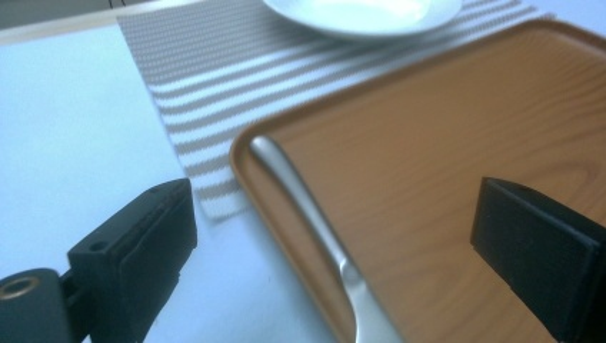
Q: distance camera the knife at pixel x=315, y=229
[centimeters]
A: 17.4 centimeters
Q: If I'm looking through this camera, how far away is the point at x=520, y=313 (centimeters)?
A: 15.0 centimeters
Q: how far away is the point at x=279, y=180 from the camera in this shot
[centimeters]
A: 19.4 centimeters
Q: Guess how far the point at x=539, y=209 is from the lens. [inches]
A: 2.8 inches
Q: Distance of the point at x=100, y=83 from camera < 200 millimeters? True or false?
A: False
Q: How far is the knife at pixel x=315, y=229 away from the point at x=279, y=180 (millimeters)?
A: 40 millimeters
